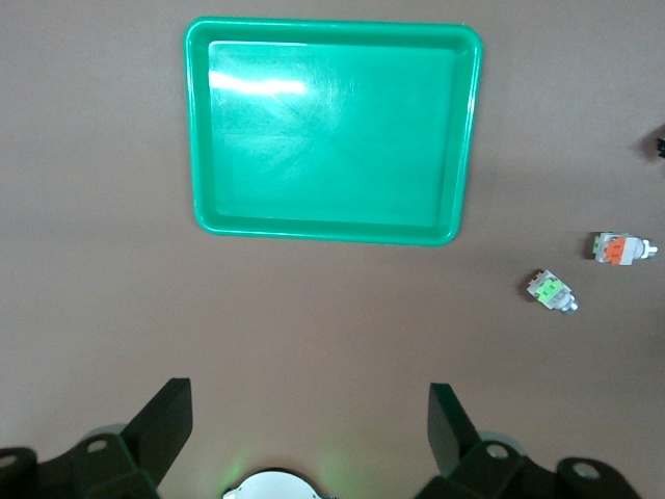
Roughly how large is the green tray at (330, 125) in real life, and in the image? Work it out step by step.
Actual size ≈ 33.3 cm
Opposite edges: (190, 126), (470, 136)
Size in the image = sqrt((470 - 190)^2 + (136 - 126)^2) = 280 px
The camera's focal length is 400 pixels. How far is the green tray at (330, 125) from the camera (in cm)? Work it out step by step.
Depth = focal length * actual size / size in the image = 400 * 33.3 / 280 = 47.6 cm
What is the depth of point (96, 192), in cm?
53.6
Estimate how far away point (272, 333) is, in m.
0.590
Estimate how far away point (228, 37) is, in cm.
46.4
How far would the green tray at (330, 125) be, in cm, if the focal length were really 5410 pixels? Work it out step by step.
Depth = focal length * actual size / size in the image = 5410 * 33.3 / 280 = 643.4 cm
